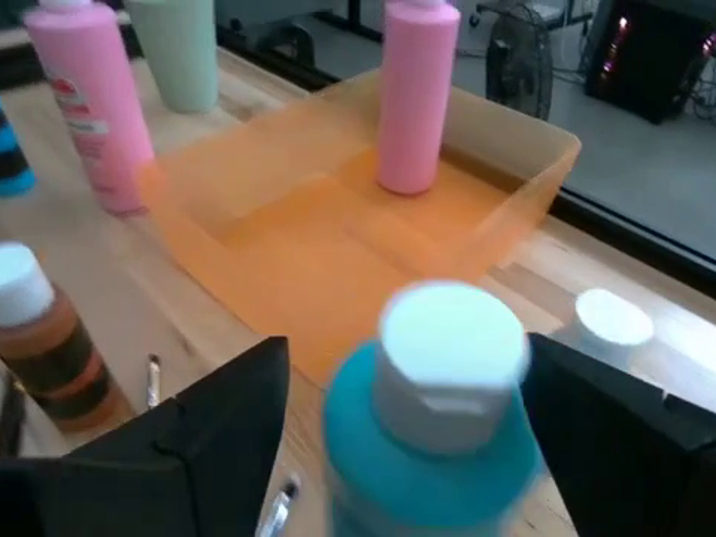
Give the depth of point <218, 178> relative to the camera.
Answer:
Roughly 0.342 m
Which of the teal bottle at <439, 403> or point <637, 133> is the shorter distance from the camera?
Answer:
The teal bottle at <439, 403>
Any idea how far point <637, 133> is from the teal bottle at <439, 403>?
Answer:
Roughly 2.693 m
What is the depth value of point <185, 79>?
Answer:
Roughly 0.467 m
